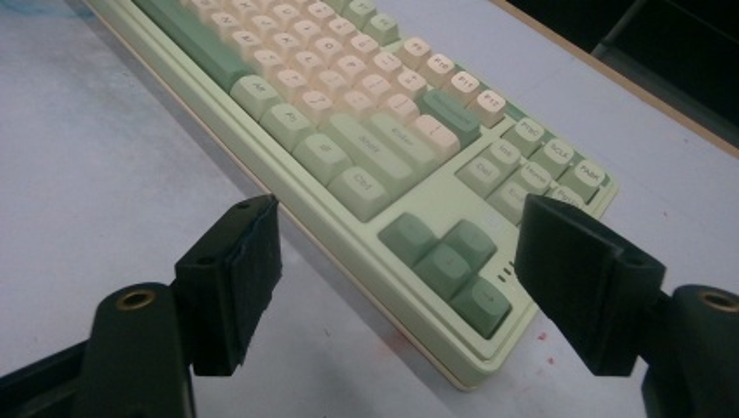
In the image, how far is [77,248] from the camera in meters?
0.139

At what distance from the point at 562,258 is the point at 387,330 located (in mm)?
87

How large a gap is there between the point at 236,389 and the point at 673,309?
122 millimetres

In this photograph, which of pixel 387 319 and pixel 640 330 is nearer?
pixel 640 330

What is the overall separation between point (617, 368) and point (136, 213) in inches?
6.58

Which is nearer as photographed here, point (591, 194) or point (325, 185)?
point (325, 185)

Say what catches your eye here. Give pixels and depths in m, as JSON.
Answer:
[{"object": "green arrow keys", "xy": [448, 262], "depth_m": 0.146}]

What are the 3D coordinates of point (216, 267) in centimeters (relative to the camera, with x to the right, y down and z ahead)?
(-2.7, 1.0, 6.7)

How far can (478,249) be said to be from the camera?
0.507 feet

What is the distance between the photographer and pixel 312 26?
220 mm

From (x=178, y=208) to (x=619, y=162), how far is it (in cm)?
30.6

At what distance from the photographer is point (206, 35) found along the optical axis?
0.194 meters

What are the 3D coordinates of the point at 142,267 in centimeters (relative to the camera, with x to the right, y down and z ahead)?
(-8.5, 2.2, 14.1)

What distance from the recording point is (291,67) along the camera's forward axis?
0.660 ft

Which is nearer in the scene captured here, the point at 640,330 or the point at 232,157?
the point at 640,330

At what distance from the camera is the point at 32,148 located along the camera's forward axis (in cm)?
15.8

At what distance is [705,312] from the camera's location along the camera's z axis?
6.2cm

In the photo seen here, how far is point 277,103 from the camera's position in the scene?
0.180 metres
